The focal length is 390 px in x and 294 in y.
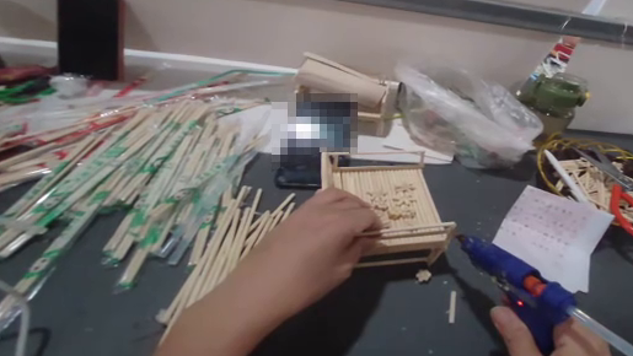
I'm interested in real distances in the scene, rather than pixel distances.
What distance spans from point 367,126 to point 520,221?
0.922 ft

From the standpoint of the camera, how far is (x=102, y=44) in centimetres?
63.9

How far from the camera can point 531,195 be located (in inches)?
17.01

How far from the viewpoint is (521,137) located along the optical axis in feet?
1.58

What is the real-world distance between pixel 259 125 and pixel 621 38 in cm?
55.7

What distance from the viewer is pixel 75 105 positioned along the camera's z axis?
25.11 inches

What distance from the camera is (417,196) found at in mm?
429

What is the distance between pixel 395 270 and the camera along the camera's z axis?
42.0 cm

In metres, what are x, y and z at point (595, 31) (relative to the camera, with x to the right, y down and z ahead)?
(0.378, -0.262, 0.424)

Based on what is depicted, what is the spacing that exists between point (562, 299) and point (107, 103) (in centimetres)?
64.4

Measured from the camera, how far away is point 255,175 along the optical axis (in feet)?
1.76

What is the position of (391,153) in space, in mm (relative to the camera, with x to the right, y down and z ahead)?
(103, -42, 555)

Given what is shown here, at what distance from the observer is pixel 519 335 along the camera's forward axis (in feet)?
0.95

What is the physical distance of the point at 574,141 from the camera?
0.54 metres

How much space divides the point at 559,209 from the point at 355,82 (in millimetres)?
344

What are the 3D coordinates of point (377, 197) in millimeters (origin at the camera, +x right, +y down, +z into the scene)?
(64, 28, 432)

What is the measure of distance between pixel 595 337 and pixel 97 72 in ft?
2.41
